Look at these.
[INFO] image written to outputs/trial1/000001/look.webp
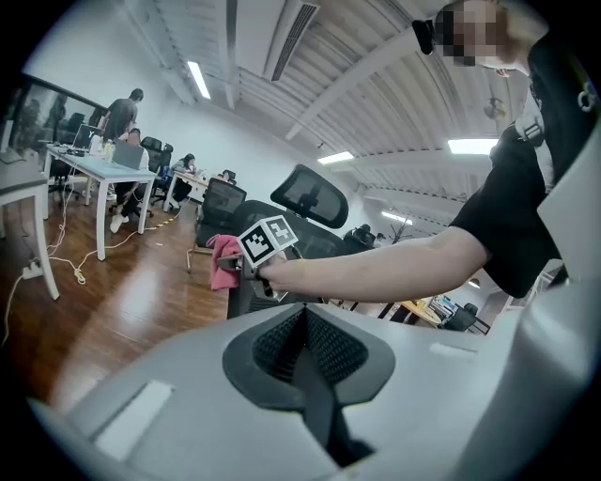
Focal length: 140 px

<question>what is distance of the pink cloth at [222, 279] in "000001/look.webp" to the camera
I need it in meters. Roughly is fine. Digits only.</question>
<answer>0.3</answer>
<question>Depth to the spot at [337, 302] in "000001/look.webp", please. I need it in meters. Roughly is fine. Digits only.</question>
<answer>2.2</answer>
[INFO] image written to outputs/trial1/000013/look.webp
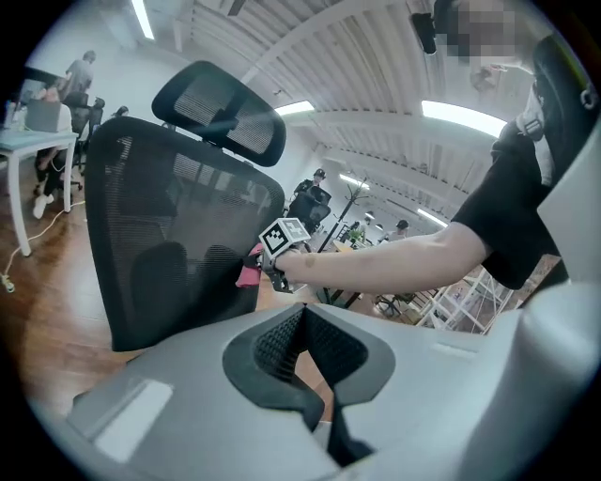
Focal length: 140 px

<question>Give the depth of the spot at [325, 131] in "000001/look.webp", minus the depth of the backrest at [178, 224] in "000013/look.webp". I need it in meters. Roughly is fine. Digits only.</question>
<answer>2.5</answer>
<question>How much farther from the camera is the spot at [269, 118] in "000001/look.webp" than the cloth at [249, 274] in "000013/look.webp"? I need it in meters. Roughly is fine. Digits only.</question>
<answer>2.6</answer>
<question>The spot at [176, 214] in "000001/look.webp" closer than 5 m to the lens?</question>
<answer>Yes.</answer>
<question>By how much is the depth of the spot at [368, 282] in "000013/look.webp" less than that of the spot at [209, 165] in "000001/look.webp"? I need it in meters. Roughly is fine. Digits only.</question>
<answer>2.7</answer>
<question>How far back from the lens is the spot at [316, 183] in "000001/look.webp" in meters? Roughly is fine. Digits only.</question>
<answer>0.5</answer>
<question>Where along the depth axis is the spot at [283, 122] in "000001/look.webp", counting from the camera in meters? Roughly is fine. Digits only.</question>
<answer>3.1</answer>
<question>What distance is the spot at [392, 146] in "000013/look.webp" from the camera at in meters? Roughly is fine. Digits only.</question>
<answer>2.3</answer>
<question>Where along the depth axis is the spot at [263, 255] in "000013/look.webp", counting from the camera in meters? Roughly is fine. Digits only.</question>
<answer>0.3</answer>
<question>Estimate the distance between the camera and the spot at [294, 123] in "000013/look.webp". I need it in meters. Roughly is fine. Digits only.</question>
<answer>3.2</answer>
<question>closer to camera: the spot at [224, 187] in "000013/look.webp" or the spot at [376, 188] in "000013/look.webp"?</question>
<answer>spot at [224, 187] in "000013/look.webp"</answer>
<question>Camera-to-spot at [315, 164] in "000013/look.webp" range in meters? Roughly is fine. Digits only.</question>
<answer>4.4</answer>
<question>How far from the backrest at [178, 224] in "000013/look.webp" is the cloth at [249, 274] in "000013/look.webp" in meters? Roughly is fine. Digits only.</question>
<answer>0.2</answer>
